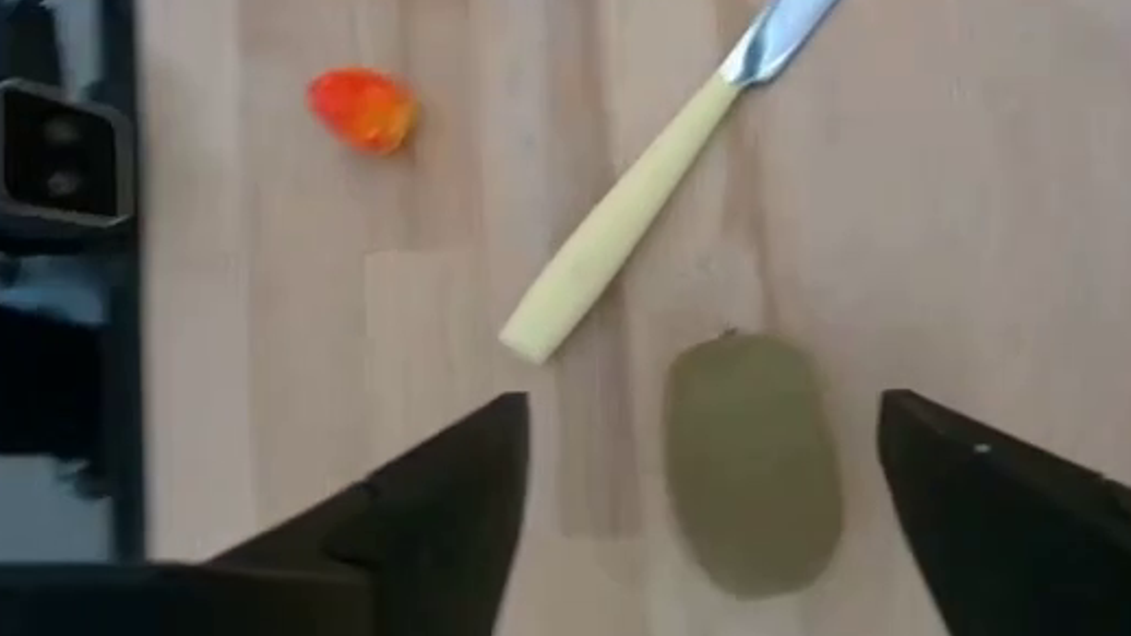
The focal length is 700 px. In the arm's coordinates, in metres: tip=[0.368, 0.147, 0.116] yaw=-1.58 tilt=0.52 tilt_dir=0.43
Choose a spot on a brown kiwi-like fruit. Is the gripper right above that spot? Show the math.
Brown kiwi-like fruit: at (752, 457)
Going straight down, the gripper lands at: (743, 403)
Error right in the image ≈ 0.002 m
Error up in the image ≈ -0.014 m
Image right, in the arm's axes = (cos(yaw), sin(yaw)) = (cos(-1.58), sin(-1.58)) = (-0.009, -1.000)
Image up, in the arm's axes = (-sin(yaw), cos(yaw)) = (1.000, -0.009)
Move = error right · image right + error up · image up = 0.002 · (-0.009, -1.000) + (-0.014) · (1.000, -0.009) = (-0.014, -0.002) m
Goal = tip + move = (0.368, 0.147) + (-0.014, -0.002) = (0.354, 0.145) m
Distance to move = √((-0.014)² + (-0.002)²) = 0.014 m
Lined up (within 0.02 m)? 0.014 < 0.02, so yes
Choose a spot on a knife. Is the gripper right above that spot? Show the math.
Knife: at (675, 151)
Going straight down, the gripper lands at: (743, 403)
Error right in the image ≈ -0.022 m
Error up in the image ≈ 0.077 m
Image right, in the arm's axes = (cos(yaw), sin(yaw)) = (cos(-1.58), sin(-1.58)) = (-0.009, -1.000)
Image up, in the arm's axes = (-sin(yaw), cos(yaw)) = (1.000, -0.009)
Move = error right · image right + error up · image up = -0.022 · (-0.009, -1.000) + 0.077 · (1.000, -0.009) = (0.077, 0.021) m
Goal = tip + move = (0.368, 0.147) + (0.077, 0.021) = (0.445, 0.168) m
Distance to move = √(0.077² + 0.021²) = 0.080 m
Lined up (within 0.02 m)? 0.080 ≥ 0.02, so no
